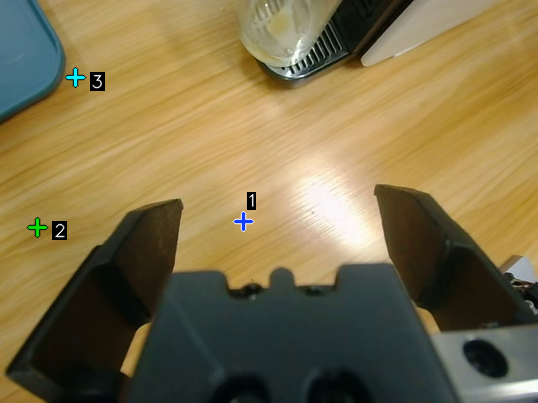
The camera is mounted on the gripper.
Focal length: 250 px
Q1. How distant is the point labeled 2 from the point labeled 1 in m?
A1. 0.159

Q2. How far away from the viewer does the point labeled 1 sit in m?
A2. 0.224

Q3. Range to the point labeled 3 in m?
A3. 0.193

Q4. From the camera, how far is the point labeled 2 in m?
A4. 0.190

